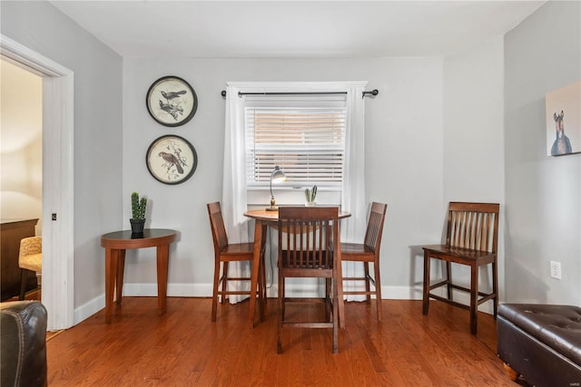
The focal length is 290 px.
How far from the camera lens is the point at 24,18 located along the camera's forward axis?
1889 millimetres

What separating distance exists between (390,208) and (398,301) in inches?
36.0

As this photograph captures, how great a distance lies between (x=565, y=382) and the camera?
132 cm

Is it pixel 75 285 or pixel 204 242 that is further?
pixel 204 242

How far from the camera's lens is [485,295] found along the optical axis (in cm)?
235

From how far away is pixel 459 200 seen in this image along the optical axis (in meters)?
2.77

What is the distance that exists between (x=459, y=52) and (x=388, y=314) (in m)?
2.55

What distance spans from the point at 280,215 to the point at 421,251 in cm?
176

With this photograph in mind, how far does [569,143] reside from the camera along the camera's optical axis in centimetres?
187

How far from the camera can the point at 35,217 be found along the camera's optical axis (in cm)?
325

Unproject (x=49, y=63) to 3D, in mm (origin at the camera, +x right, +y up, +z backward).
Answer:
(-1719, 926, -2070)

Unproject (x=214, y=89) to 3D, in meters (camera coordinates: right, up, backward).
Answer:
(-0.77, 1.06, -2.95)

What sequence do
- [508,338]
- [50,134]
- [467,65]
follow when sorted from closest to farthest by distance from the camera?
[508,338]
[50,134]
[467,65]

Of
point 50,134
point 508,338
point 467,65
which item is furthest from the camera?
point 467,65

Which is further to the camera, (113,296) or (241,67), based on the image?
(241,67)

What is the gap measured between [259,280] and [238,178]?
3.25ft

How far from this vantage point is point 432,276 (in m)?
2.90

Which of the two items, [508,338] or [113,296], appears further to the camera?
[113,296]

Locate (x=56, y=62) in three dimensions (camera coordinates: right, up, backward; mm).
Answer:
(-1727, 966, -2145)

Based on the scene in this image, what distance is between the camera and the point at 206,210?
298cm

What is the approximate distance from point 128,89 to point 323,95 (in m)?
1.99

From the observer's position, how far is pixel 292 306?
271cm

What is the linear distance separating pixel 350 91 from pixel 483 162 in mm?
1372
